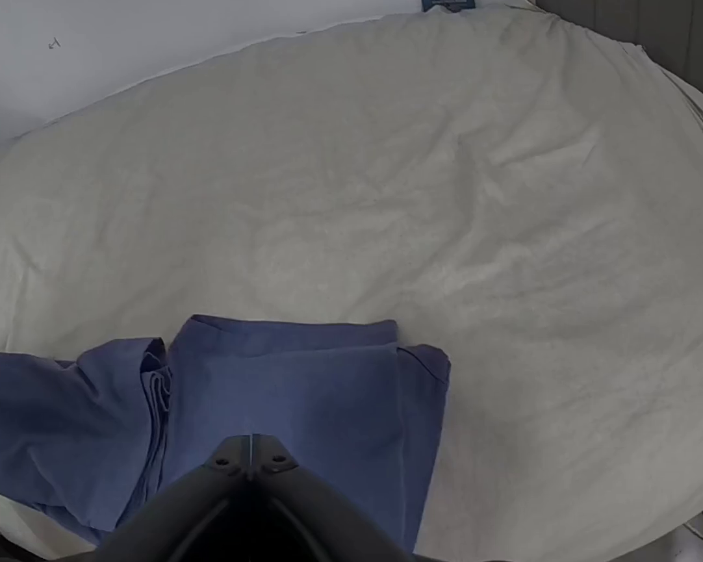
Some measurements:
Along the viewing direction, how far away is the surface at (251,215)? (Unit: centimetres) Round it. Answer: about 37 cm
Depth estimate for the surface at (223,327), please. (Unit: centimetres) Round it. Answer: about 28 cm
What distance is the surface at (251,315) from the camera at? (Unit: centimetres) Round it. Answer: about 30 cm
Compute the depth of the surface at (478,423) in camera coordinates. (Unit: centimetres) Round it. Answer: about 23 cm
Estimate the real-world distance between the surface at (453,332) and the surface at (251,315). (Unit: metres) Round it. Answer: about 0.16 m
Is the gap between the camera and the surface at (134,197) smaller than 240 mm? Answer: no
